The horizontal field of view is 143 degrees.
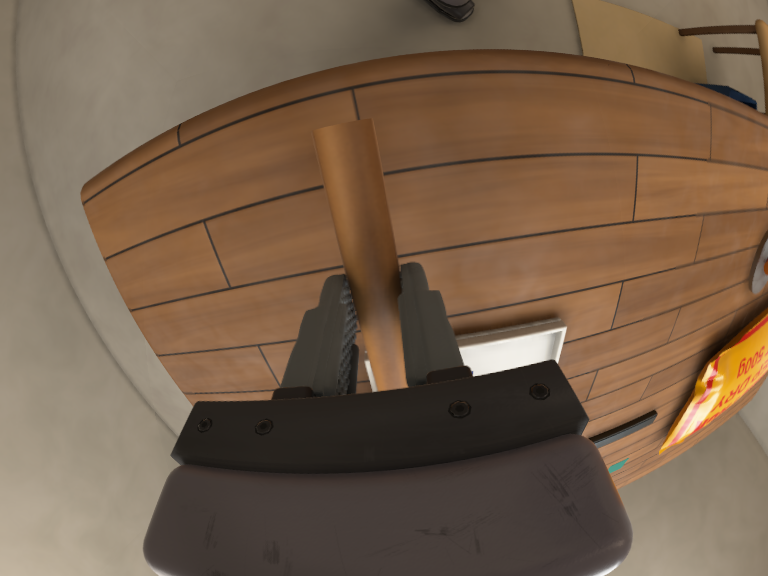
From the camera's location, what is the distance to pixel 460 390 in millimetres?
62

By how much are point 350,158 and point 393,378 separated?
0.117m

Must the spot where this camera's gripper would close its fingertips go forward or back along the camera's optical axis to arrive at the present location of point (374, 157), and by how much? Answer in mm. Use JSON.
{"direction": "back", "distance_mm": 39}

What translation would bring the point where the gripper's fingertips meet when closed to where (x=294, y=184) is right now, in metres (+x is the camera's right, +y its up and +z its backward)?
(-0.057, 0.072, -0.038)

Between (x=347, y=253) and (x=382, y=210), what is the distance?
0.024m

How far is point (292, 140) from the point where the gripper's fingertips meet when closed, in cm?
11.5

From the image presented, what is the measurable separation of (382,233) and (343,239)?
0.017m

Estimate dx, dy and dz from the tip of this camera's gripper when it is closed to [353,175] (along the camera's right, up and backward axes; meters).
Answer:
(-0.008, 0.046, 0.042)

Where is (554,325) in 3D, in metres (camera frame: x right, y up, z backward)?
(0.149, -0.033, -0.239)

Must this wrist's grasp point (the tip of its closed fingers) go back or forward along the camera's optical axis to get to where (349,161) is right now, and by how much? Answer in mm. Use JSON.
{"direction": "back", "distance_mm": 45}

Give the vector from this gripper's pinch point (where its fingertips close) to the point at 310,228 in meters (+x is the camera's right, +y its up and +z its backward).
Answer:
(-0.048, 0.044, -0.054)

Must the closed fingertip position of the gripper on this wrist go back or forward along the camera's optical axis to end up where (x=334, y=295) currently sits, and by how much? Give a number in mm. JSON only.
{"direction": "back", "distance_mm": 24}

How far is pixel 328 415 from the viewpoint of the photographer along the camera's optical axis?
0.062 metres

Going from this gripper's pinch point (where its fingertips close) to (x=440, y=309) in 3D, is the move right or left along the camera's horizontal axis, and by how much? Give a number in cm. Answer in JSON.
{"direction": "right", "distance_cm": 2.3}

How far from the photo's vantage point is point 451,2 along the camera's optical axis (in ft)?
1.710

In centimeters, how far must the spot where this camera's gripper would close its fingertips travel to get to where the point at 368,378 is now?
15.1

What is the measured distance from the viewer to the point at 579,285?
234 millimetres

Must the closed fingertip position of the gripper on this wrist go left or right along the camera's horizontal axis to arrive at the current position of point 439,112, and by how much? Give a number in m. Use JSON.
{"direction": "right", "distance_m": 0.038}

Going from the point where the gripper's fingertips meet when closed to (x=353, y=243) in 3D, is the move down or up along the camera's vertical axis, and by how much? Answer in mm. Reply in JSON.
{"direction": "up", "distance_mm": 21}

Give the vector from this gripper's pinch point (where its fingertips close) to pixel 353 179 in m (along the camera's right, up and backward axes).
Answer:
(-0.008, 0.044, 0.041)
